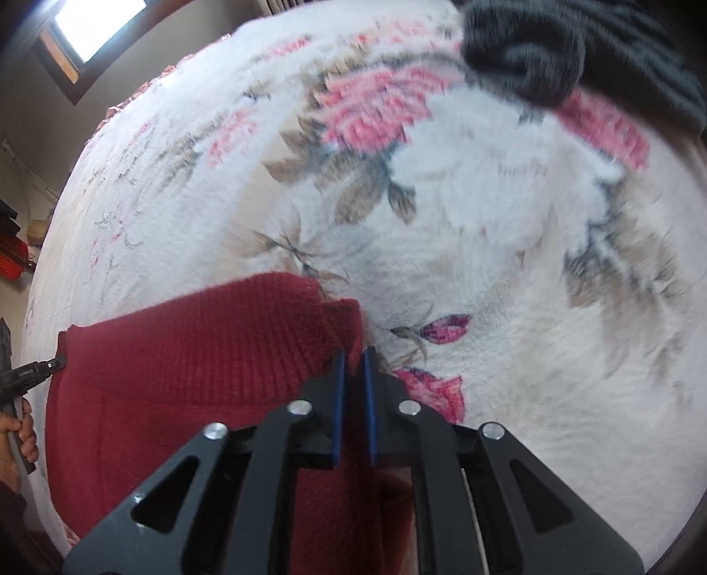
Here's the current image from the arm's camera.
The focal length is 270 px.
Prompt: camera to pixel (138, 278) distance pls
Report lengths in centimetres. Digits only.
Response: 20.4

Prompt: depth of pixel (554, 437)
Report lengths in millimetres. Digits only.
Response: 79

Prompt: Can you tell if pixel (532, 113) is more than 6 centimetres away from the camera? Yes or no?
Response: Yes

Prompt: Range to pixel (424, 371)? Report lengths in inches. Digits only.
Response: 4.2

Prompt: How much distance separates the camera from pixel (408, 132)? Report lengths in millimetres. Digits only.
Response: 160

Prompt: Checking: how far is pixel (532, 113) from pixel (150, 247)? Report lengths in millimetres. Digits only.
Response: 365

